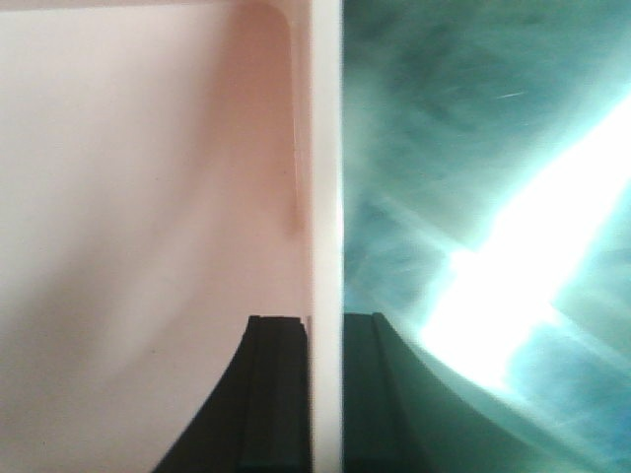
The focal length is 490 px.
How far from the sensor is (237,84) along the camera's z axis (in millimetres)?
161

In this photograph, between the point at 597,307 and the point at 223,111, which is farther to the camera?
the point at 597,307

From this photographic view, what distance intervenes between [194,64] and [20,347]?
11.0 cm

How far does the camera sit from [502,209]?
199 millimetres

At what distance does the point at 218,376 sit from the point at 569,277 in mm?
142

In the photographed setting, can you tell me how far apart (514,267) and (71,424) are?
0.174 meters

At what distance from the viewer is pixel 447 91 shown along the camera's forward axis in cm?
20.3

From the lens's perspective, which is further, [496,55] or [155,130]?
[496,55]

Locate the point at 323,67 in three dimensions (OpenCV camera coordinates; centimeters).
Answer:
(0.2, -4.3, 13.9)

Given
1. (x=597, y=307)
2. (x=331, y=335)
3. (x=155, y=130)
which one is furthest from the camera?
(x=597, y=307)

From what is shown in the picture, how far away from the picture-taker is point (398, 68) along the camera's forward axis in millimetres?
204

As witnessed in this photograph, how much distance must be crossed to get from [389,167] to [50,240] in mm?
128

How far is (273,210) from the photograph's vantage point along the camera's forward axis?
0.529 feet

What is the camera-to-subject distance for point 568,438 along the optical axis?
0.196 meters

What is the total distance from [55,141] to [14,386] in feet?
0.276

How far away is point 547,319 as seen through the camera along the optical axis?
0.198 m

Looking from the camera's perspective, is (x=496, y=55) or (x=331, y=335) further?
(x=496, y=55)

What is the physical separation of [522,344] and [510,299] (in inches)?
0.73

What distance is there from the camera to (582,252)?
20.1 centimetres

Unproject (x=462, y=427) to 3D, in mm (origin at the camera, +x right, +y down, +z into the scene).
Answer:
(22, 31, 75)

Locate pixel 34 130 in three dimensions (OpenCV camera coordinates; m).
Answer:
(-0.092, -0.030, 0.161)

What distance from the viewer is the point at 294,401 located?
7.8cm

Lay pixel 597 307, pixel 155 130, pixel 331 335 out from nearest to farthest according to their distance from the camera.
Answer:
pixel 331 335
pixel 155 130
pixel 597 307
